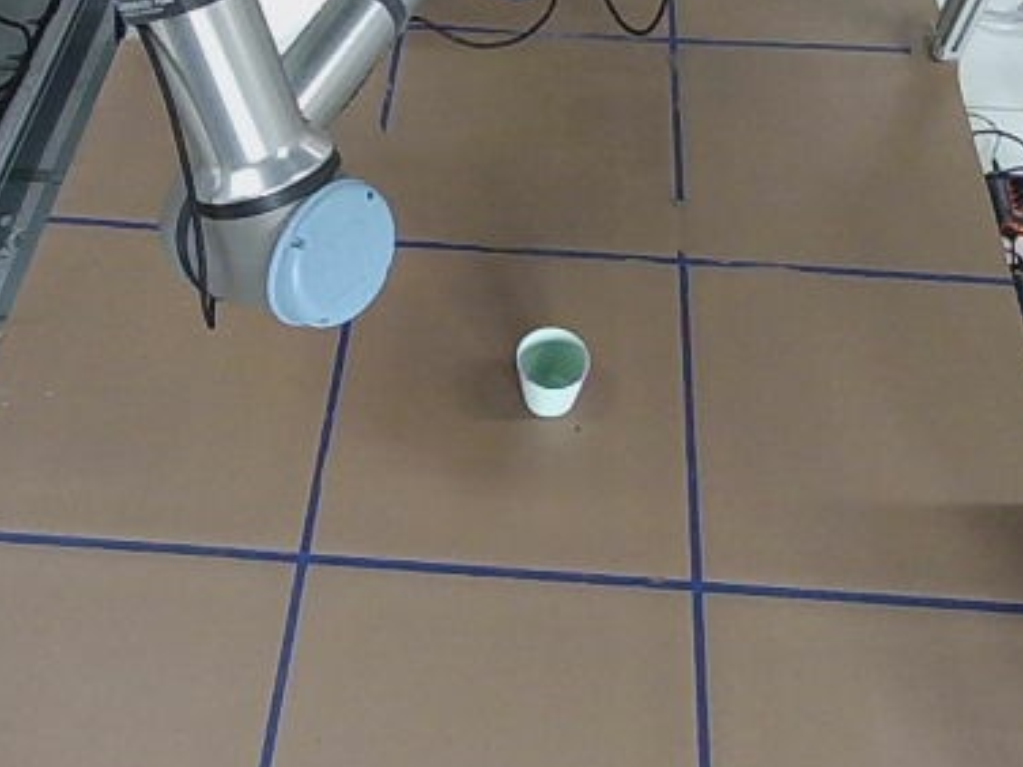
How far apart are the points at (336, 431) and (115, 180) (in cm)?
47.8
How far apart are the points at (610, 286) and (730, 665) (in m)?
0.449
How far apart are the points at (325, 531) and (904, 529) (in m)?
0.599
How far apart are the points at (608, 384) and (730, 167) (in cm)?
37.2
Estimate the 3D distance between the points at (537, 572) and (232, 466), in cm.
34.4
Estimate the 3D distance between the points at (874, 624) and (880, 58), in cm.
82.5
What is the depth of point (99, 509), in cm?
105.4
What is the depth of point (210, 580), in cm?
100.9
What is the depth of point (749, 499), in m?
1.060
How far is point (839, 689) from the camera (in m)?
0.950
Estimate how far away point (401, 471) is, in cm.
107.8
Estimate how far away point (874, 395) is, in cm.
113.3
